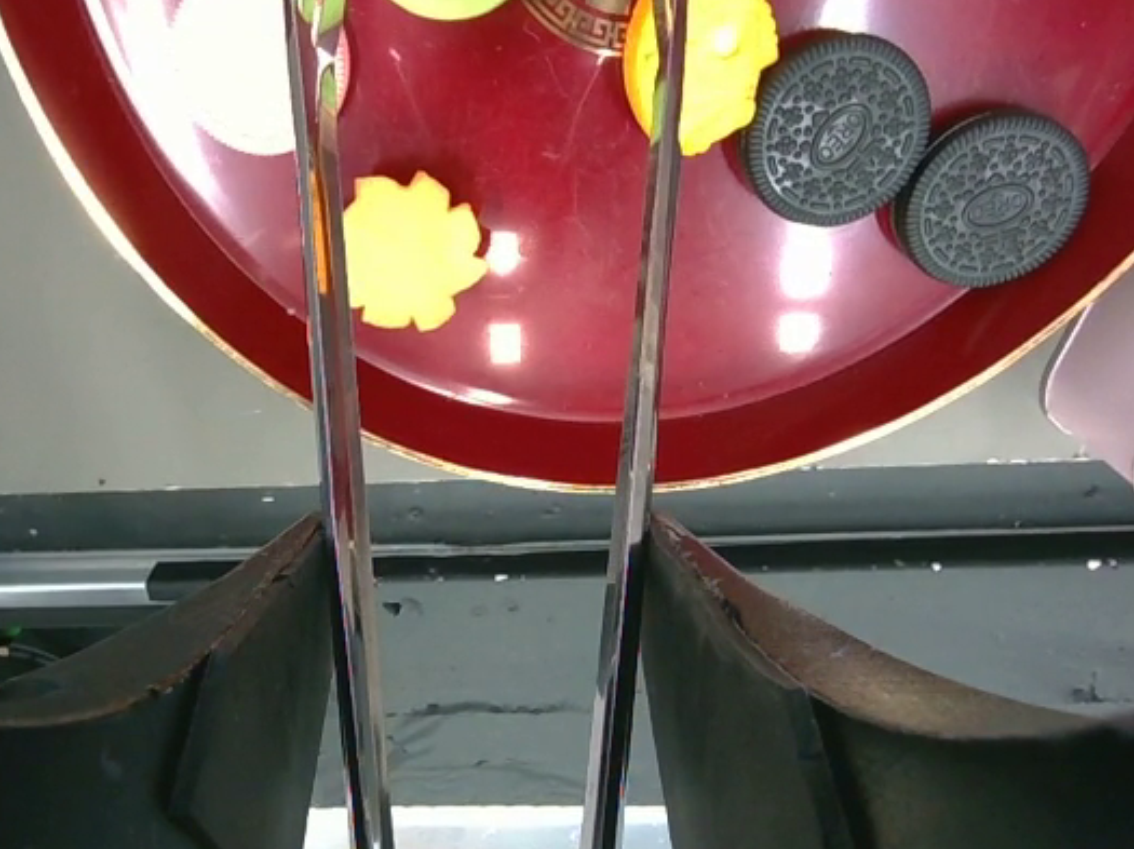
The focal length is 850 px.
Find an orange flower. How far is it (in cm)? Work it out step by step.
Position in the image: (407, 245)
Edges: (411, 180), (423, 331)
Size in pixels = √((423 − 411)² + (331 − 180)²) = 151 px
True size ≈ 4.0 cm
Depth = focal length × true size / size in pixels = 850 × 4.0 / 151 = 22.5 cm
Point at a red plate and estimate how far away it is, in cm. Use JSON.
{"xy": [601, 366], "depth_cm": 25.4}
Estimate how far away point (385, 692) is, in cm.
31.7
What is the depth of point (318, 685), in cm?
13.0
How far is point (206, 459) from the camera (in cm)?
27.7
